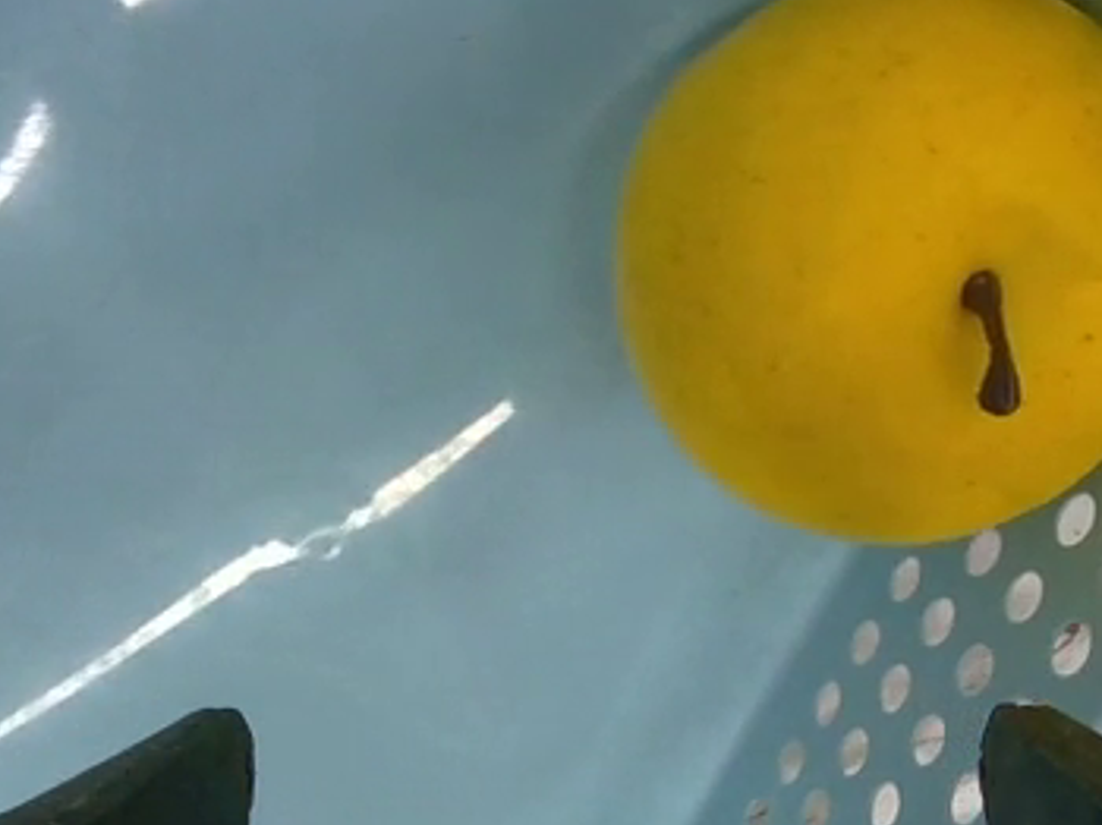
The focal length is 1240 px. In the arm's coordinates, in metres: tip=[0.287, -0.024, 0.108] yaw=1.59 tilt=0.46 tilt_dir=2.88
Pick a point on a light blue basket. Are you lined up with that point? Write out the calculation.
Light blue basket: at (140, 177)
Going straight down, the gripper lands at: (561, 463)
Offset right in the image ≈ -0.066 m
Offset up in the image ≈ 0.053 m
Image right, in the arm's axes = (cos(yaw), sin(yaw)) = (cos(1.59), sin(1.59)) = (-0.019, 1.000)
Image up, in the arm's axes = (-sin(yaw), cos(yaw)) = (-1.000, -0.019)
Move = offset right * image right + offset up * image up = -0.066 * (-0.019, 1.000) + 0.053 * (-1.000, -0.019) = (-0.052, -0.067) m
Goal = tip + move = (0.287, -0.024) + (-0.052, -0.067) = (0.235, -0.091) m
Distance to move = sqrt((-0.052)^2 + (-0.067)^2) = 0.085 m
Lined up (within 0.02 m)? 0.085 >= 0.02, so no
